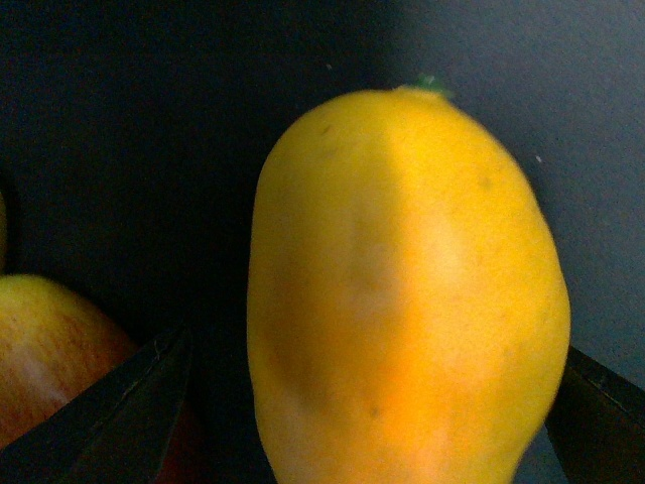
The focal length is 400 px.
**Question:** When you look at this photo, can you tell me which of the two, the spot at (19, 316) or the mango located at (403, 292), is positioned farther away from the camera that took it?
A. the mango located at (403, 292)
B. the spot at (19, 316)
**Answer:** B.

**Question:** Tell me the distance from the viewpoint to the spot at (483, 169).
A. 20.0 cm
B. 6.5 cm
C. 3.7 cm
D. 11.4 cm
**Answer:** B.

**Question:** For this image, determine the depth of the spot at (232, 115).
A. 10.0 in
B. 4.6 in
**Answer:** B.

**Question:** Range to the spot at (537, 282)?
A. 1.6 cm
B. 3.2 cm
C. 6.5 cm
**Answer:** C.

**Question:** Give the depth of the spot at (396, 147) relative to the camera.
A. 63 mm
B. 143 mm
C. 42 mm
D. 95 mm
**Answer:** A.

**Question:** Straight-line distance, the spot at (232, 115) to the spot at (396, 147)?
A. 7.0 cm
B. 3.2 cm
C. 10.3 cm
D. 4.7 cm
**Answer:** A.

